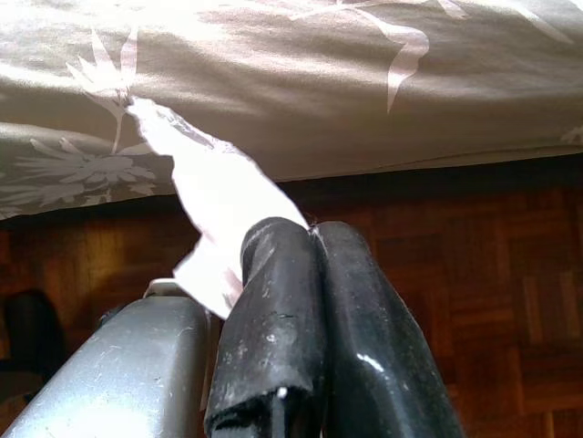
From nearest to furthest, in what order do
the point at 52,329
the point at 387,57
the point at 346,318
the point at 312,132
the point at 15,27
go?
the point at 346,318, the point at 15,27, the point at 387,57, the point at 312,132, the point at 52,329

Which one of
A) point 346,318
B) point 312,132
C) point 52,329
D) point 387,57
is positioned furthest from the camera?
point 52,329

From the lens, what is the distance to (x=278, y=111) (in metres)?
0.29

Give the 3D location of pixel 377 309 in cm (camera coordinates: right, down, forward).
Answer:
(1.4, 1.5, 6.0)

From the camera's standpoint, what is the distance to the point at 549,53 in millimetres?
295

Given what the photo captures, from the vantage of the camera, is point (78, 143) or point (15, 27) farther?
point (78, 143)

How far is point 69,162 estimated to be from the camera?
12.73 inches

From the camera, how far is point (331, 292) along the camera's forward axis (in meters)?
0.06

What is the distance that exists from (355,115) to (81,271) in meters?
0.56

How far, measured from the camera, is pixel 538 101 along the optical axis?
1.129 ft

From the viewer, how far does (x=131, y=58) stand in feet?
0.79

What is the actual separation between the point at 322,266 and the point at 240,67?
0.719ft

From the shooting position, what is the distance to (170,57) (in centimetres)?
24.4

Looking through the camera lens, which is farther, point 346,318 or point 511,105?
point 511,105

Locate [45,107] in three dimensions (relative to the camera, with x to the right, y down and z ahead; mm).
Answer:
(-170, -76, 252)

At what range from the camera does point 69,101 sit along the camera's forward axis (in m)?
0.25

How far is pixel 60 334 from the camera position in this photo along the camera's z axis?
0.63m

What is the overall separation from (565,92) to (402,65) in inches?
7.19

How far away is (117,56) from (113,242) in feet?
1.56

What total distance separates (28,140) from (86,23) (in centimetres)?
10.3

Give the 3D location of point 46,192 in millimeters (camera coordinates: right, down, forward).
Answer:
(-264, -26, 394)

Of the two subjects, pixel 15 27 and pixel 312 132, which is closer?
pixel 15 27

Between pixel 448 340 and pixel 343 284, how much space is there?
80.1 cm
